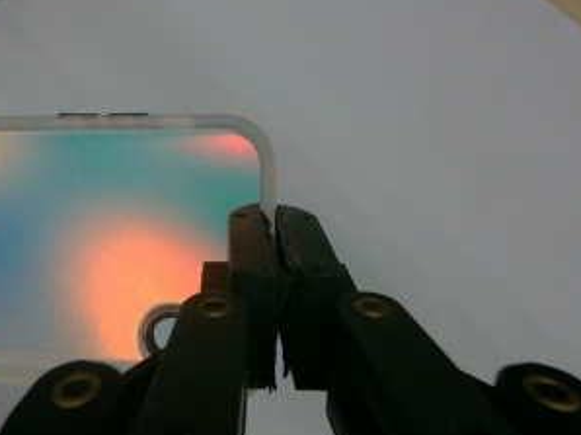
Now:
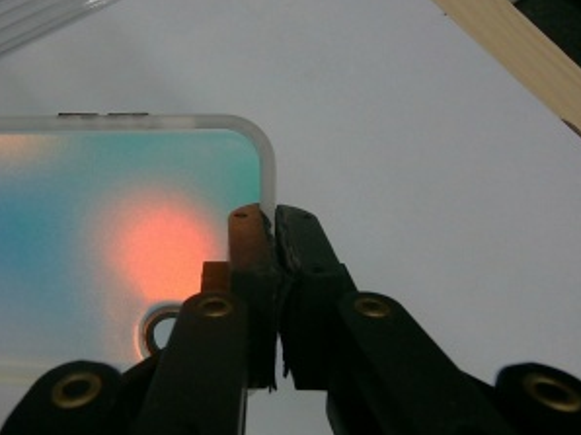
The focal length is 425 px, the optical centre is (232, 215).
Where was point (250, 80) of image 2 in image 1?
[236, 14]
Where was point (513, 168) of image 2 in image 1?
[528, 87]
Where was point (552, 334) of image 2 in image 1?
[572, 259]
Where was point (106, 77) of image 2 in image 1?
[86, 22]
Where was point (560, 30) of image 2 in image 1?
out of view
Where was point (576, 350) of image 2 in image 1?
out of view
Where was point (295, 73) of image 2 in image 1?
[283, 2]
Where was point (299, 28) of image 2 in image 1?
out of view
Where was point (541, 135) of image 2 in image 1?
[560, 49]
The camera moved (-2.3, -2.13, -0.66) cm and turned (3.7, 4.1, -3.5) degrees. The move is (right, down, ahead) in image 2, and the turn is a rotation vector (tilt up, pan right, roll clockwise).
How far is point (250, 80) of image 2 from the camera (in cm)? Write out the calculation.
In image 1: (236, 14)
Lens distortion: small
Without the rotation = (236, 14) rotated by (-3.7, -4.1, 3.5) degrees = (217, 46)
Shift in y = 46 - 80 = -34 px
Pixels from centre = 46 - 215 = -169 px
Depth = (focal length * move down - pixels from centre * move ahead) / shift = (425 * (-2.13) - (-169) * (-0.66)) / (-34) = (-905.25 - 111.54) / (-34) = -1016.79 / (-34) = 29.9 cm
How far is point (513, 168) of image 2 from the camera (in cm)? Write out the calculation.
In image 1: (528, 87)
Lens distortion: small
Without the rotation = (528, 87) rotated by (-3.7, -4.1, 3.5) degrees = (487, 138)
Shift in y = 138 - 168 = -30 px
Pixels from centre = 138 - 215 = -77 px
Depth = (focal length * move down - pixels from centre * move ahead) / shift = (425 * (-2.13) - (-77) * (-0.66)) / (-30) = (-905.25 - 50.82) / (-30) = -956.07 / (-30) = 31.9 cm
